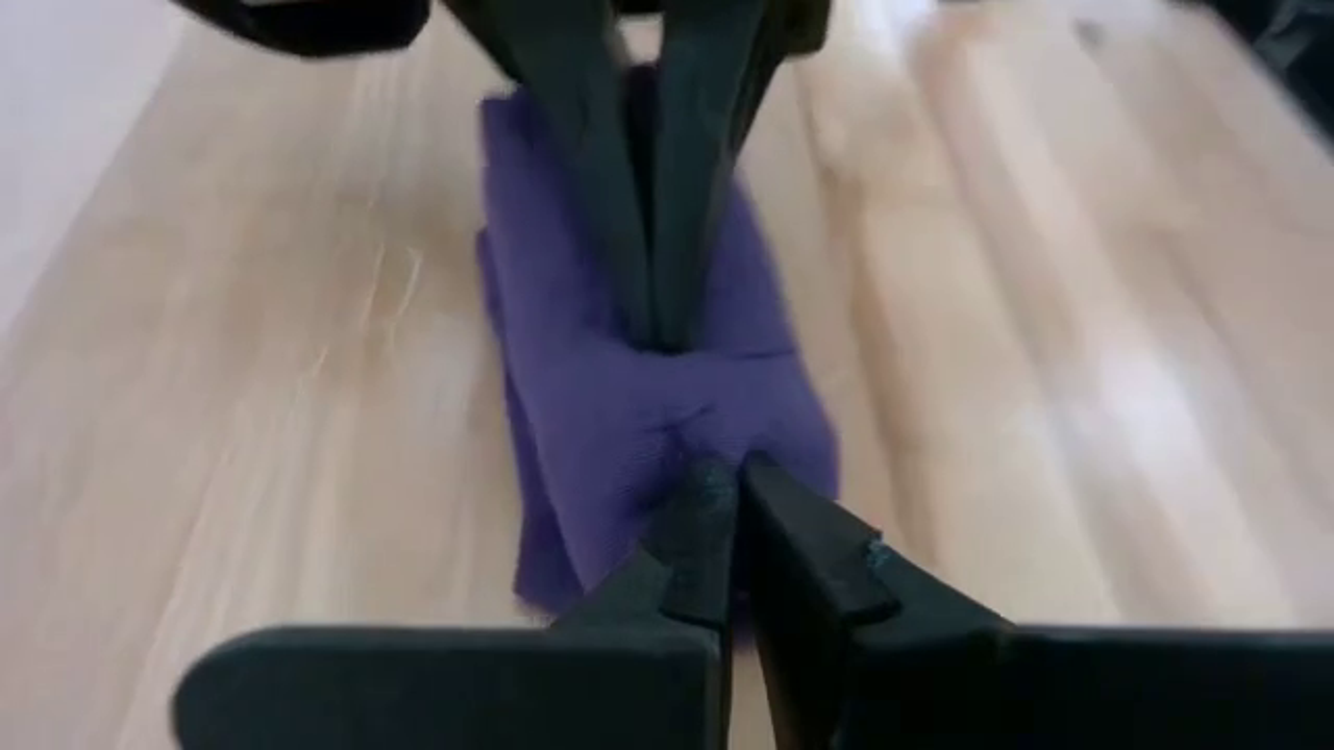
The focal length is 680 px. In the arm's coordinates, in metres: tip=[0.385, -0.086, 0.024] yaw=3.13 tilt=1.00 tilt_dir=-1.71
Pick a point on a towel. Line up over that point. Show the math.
Towel: at (624, 376)
Where the gripper would land: (693, 572)
Error right in the image ≈ -0.019 m
Error up in the image ≈ 0.019 m
Image right, in the arm's axes = (cos(yaw), sin(yaw)) = (cos(3.13), sin(3.13)) = (-1.000, 0.012)
Image up, in the arm's axes = (-sin(yaw), cos(yaw)) = (-0.012, -1.000)
Move = error right × image right + error up × image up = -0.019 × (-1.000, 0.012) + 0.019 × (-0.012, -1.000) = (0.019, -0.019) m
New position = tip + move = (0.385, -0.086) + (0.019, -0.019) = (0.404, -0.105) m
Distance to move = √(0.019² + (-0.019)²) = 0.027 m
Lined up before moving (within 0.02 m)? 0.027 ≥ 0.02, so no
